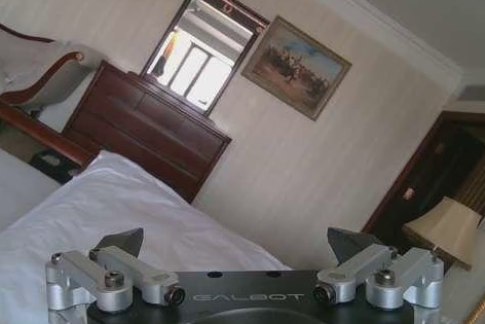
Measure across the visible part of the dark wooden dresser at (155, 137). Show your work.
True size: about 111.3 cm
Edges: (84, 96), (211, 169)
Apparent size = sqrt((211 - 84)^2 + (169 - 96)^2) = 146 px
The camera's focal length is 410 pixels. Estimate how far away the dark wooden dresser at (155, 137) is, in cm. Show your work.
Depth = focal length * true size / apparent size = 410 * 111.3 / 146 = 312.6 cm
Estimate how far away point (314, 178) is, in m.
3.678
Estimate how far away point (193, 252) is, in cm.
120.2
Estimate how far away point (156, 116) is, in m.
3.097
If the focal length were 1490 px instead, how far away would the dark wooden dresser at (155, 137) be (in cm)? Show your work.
Depth = focal length * true size / apparent size = 1490 * 111.3 / 146 = 1135.9 cm
